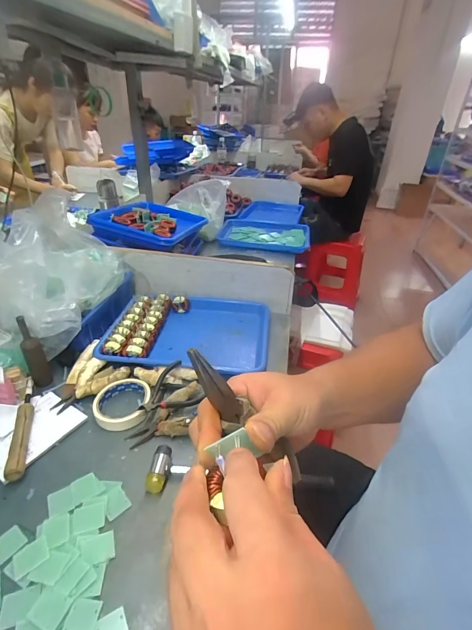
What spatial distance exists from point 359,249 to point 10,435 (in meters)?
2.038

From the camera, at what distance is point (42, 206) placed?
2.376 feet

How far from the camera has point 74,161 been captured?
1.960 metres

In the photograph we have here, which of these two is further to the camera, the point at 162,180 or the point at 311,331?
the point at 162,180

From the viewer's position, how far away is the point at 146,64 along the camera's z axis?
1131mm

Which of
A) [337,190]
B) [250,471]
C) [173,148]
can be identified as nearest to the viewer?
[250,471]

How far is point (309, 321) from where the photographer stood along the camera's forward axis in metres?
1.195

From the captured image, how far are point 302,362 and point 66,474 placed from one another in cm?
83.6

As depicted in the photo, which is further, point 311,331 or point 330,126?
point 330,126

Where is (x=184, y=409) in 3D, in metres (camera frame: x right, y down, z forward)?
(-0.086, 0.158, 0.560)

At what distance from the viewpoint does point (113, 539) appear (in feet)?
1.287

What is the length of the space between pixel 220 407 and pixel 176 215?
94.4 centimetres

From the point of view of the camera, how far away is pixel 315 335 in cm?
117.4

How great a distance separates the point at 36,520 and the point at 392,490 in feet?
1.351

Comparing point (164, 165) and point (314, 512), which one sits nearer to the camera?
point (314, 512)

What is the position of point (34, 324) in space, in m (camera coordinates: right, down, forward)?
(-0.332, 0.016, 0.549)

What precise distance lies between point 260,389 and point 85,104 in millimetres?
1969

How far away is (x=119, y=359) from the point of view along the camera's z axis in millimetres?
629

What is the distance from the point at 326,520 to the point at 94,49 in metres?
1.301

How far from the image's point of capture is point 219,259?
790 millimetres

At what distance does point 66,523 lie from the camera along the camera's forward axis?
40.2 cm

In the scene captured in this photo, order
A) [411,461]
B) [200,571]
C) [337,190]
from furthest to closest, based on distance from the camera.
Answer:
[337,190] → [411,461] → [200,571]

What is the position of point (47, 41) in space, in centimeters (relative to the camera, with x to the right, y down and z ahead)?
(-45.6, -66.1, 80.8)
